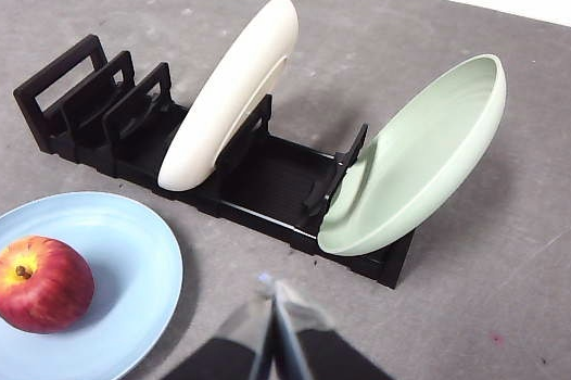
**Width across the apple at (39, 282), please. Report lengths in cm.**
7.6 cm

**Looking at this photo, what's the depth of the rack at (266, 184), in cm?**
50.1 cm

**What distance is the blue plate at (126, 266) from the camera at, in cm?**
43.3 cm

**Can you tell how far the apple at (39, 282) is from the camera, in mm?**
352 mm

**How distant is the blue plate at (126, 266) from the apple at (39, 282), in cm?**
8.9 cm

